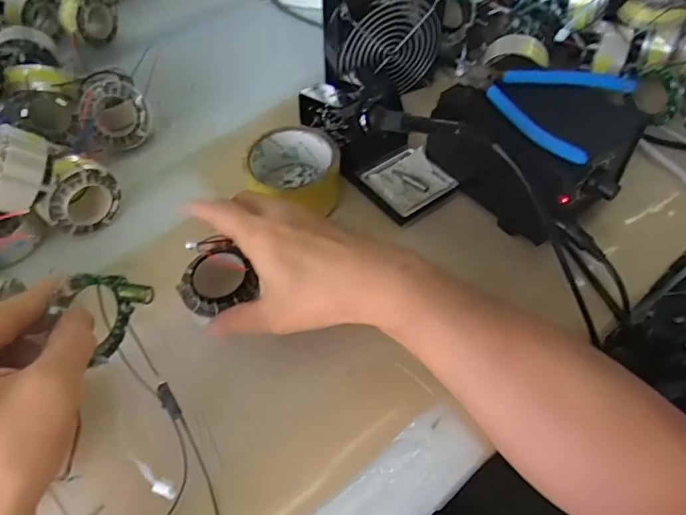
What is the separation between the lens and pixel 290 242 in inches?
12.65

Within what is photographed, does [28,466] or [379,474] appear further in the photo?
[379,474]

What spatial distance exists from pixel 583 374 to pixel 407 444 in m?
0.125

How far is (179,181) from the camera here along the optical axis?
50.6cm

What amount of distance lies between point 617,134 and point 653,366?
1.806 ft

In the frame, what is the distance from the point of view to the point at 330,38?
0.499 metres

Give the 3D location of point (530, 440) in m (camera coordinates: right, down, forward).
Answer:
(0.118, 0.115, 0.314)

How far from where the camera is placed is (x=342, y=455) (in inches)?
14.24

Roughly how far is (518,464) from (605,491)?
50mm

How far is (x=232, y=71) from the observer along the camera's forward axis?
620 millimetres

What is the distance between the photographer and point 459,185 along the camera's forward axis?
1.538 ft

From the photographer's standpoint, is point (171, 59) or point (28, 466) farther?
point (171, 59)

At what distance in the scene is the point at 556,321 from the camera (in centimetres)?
41.7

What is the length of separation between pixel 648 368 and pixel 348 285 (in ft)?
2.309

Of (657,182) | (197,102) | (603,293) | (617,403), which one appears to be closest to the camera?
(617,403)

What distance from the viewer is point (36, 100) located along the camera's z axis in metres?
0.518

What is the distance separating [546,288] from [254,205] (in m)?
0.254

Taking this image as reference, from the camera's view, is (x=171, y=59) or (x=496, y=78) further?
(x=171, y=59)

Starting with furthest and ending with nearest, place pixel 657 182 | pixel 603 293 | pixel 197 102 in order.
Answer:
1. pixel 197 102
2. pixel 657 182
3. pixel 603 293

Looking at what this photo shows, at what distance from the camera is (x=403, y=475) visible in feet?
1.084

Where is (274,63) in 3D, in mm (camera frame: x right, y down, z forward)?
(-86, -244, 628)

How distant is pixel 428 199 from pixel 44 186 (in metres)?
0.320

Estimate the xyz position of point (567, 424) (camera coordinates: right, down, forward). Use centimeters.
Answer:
(13.6, 10.1, 30.3)
